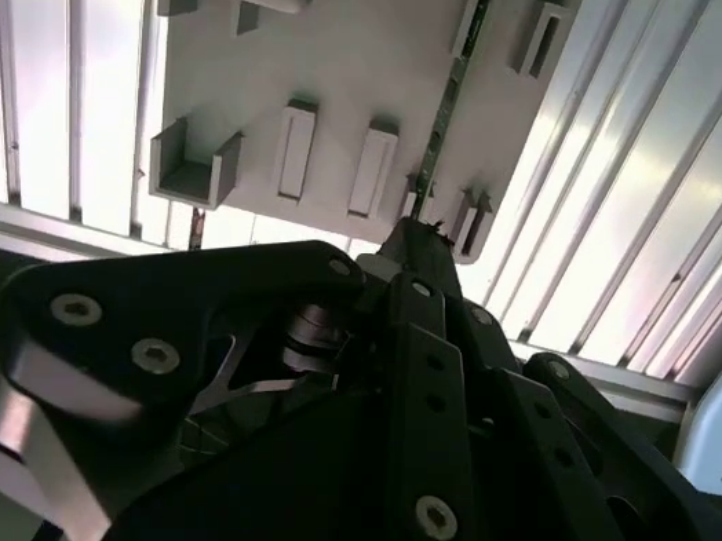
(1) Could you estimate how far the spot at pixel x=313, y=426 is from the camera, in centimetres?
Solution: 7.8 centimeters
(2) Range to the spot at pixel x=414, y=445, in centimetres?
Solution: 7.2 centimeters
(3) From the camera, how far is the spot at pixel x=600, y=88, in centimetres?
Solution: 30.4 centimeters
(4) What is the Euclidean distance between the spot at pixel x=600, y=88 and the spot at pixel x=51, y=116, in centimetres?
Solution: 32.3 centimeters
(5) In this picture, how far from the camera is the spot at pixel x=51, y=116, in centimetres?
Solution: 33.5 centimeters
